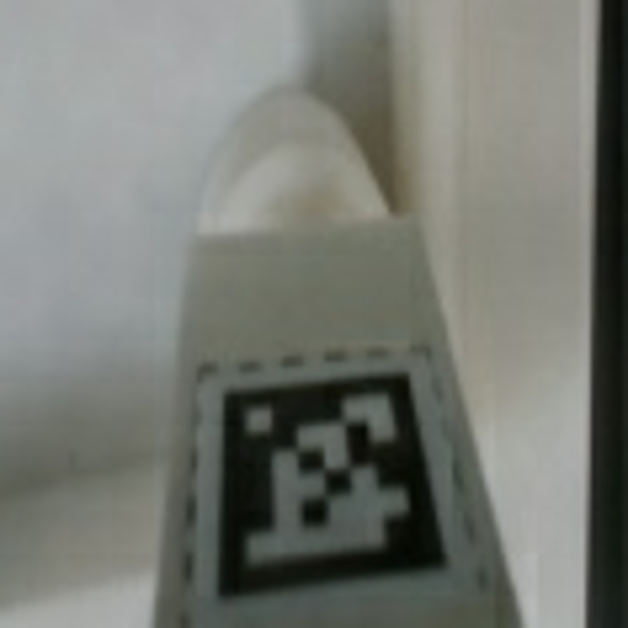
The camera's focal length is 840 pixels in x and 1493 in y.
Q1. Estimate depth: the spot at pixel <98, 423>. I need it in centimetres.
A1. 14.9 centimetres

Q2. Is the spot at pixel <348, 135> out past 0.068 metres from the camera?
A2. Yes

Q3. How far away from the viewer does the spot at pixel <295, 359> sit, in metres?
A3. 0.093 metres

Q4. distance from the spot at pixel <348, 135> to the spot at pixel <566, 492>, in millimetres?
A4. 49 millimetres

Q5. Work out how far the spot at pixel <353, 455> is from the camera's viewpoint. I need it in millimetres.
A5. 83 millimetres

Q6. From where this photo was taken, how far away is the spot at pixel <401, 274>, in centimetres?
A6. 10.1 centimetres

